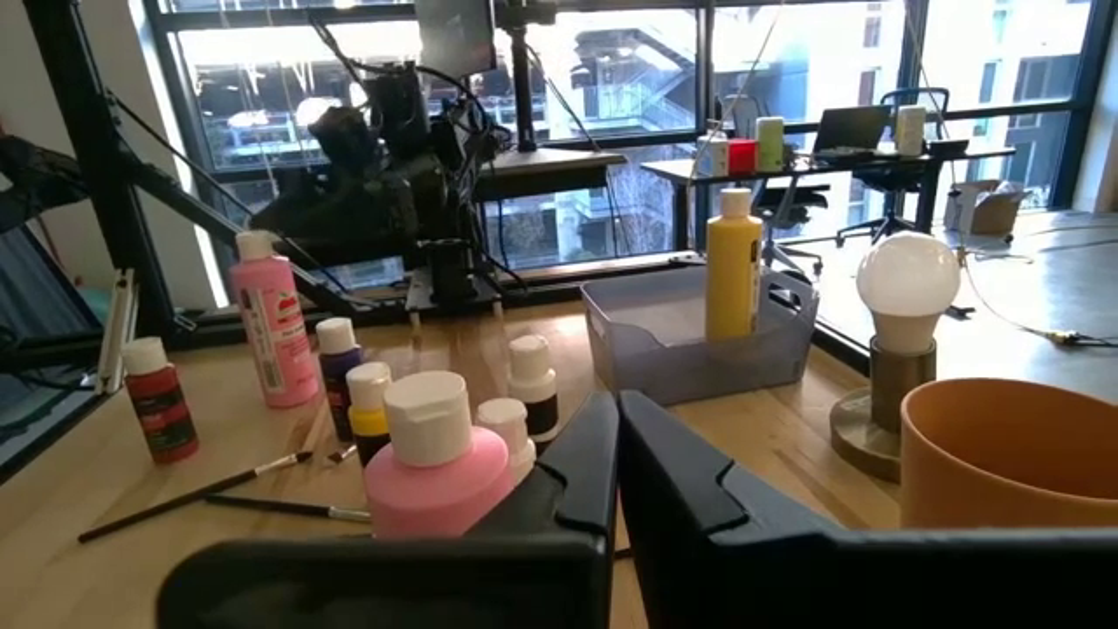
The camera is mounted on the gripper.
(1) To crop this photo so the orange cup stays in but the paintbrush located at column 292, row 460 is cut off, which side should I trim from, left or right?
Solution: Left
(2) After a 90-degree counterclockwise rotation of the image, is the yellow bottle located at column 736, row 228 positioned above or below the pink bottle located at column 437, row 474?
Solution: Above
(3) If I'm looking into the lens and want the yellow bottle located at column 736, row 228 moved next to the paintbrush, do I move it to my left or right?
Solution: Right
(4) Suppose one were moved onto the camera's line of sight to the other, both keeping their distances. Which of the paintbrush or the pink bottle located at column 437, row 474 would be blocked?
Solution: The paintbrush
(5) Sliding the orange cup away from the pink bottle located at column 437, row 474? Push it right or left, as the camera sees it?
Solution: Right
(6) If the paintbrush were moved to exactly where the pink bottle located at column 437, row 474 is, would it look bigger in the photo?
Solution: Yes
